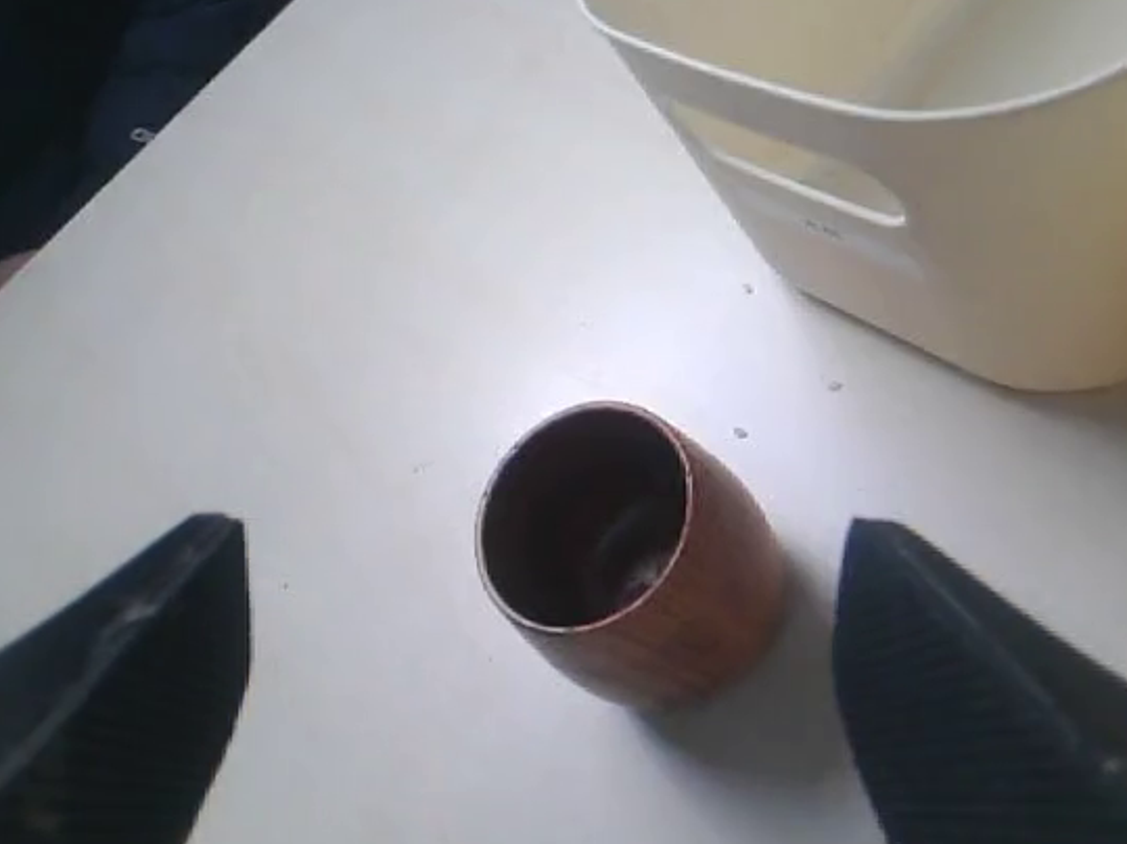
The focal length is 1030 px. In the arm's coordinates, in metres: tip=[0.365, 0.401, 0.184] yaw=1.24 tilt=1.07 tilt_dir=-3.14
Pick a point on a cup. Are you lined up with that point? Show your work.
Cup: at (619, 552)
Spot straight below the gripper: (943, 839)
Offset right in the image ≈ -0.078 m
Offset up in the image ≈ 0.083 m
Image right, in the arm's axes = (cos(yaw), sin(yaw)) = (cos(1.24), sin(1.24)) = (0.325, 0.946)
Image up, in the arm's axes = (-sin(yaw), cos(yaw)) = (-0.946, 0.325)
Move = offset right · image right + offset up · image up = -0.078 · (0.325, 0.946) + 0.083 · (-0.946, 0.325) = (-0.104, -0.047) m
Goal = tip + move = (0.365, 0.401) + (-0.104, -0.047) = (0.261, 0.354) m
Length of the move = √((-0.104)² + (-0.047)²) = 0.114 m
Lined up (within 0.02 m)? 0.114 ≥ 0.02, so no
